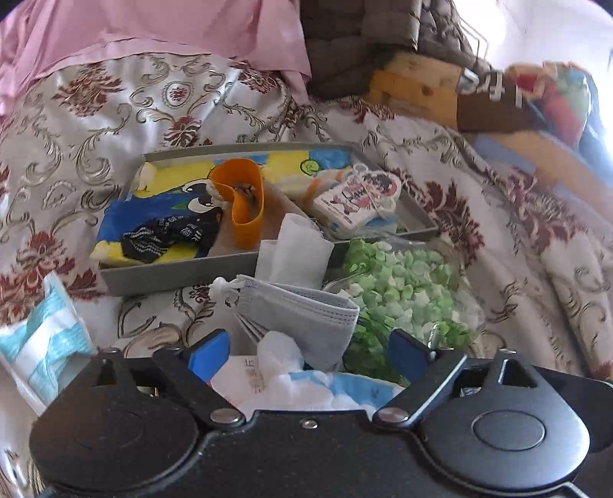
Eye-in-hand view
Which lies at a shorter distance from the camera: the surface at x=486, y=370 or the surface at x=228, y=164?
The surface at x=486, y=370
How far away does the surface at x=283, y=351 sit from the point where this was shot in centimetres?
16.2 centimetres
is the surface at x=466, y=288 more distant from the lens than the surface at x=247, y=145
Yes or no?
No
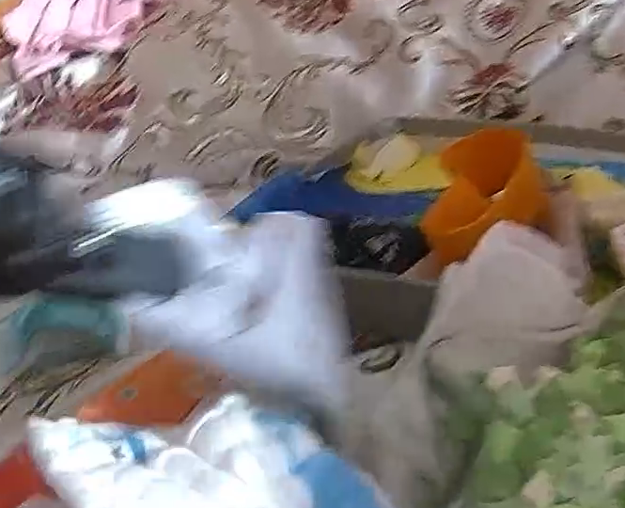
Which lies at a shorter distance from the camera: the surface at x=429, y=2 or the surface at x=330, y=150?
The surface at x=330, y=150
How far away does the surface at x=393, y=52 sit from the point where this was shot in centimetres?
61.2 centimetres
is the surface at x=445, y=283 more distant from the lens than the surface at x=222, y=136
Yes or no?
No
